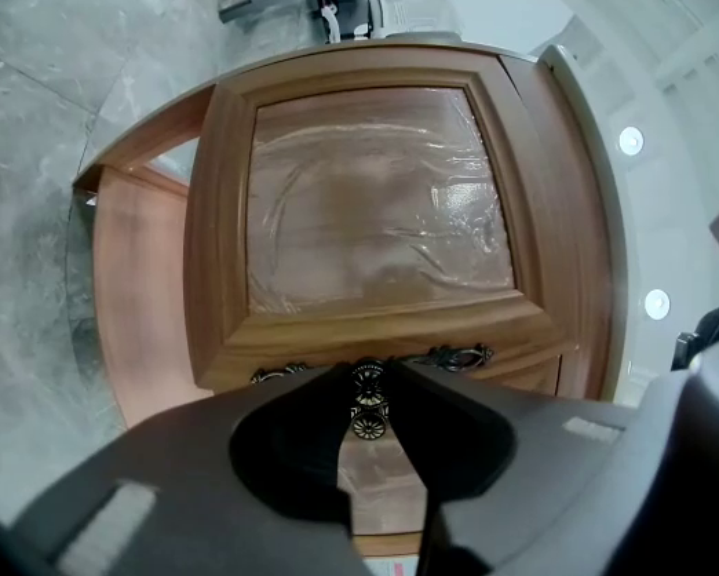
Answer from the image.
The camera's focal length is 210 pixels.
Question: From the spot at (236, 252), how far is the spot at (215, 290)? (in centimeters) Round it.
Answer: 3 centimetres.

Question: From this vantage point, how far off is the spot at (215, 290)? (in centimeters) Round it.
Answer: 13 centimetres.

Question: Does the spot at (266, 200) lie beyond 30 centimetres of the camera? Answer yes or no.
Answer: No.

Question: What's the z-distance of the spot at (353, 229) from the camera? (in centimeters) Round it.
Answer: 13 centimetres.

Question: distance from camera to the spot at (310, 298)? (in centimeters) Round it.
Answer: 13 centimetres.

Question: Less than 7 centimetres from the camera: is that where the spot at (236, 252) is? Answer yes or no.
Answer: No.

